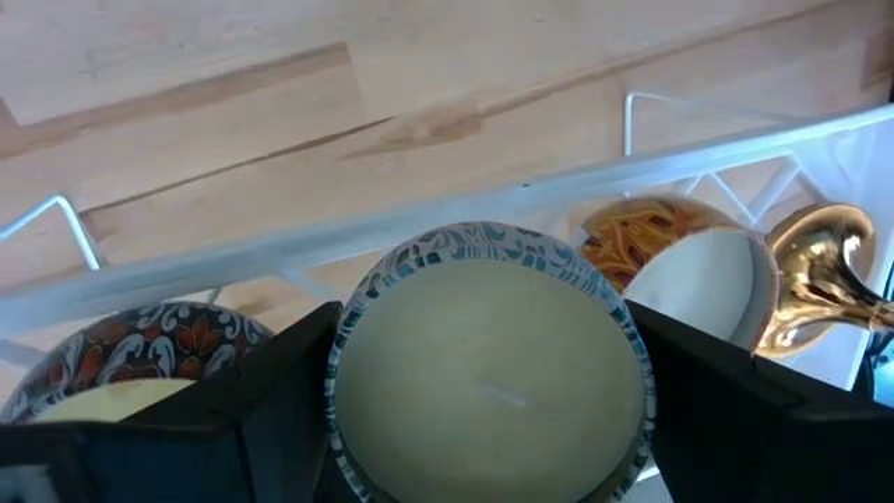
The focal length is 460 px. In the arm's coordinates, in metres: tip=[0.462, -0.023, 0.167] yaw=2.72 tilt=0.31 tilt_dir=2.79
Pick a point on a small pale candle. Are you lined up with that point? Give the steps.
Small pale candle: at (489, 382)
Where the gripper would land: (487, 328)
Gap right in the picture: about -0.010 m
Gap up in the picture: about 0.003 m
Picture right, in the arm's axes = (cos(yaw), sin(yaw)) = (cos(2.72), sin(2.72)) = (-0.912, 0.409)
Picture up, in the arm's axes = (-sin(yaw), cos(yaw)) = (-0.409, -0.912)
Move = gap right * picture right + gap up * picture up = -0.010 * (-0.912, 0.409) + 0.003 * (-0.409, -0.912) = (0.008, -0.007) m
Target = tip + move = (0.462, -0.023) + (0.008, -0.007) = (0.470, -0.030) m
Distance to move = sqrt(0.008^2 + (-0.007)^2) = 0.011 m
Lined up (within 0.02 m)? 0.011 < 0.02, so yes
